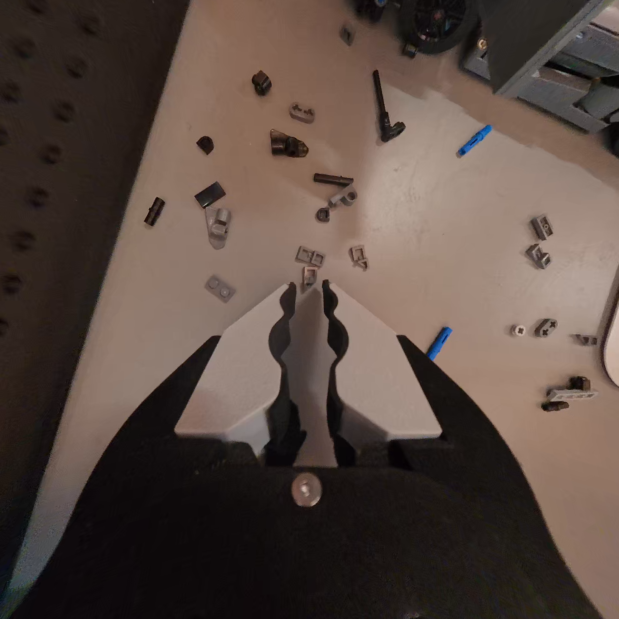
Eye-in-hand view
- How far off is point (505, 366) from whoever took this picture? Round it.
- approx. 18 cm
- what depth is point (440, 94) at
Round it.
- approx. 17 cm
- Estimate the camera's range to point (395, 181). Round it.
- approx. 17 cm
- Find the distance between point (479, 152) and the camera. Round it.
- approx. 17 cm
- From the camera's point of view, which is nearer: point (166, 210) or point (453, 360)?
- point (166, 210)
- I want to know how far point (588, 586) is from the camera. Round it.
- approx. 19 cm
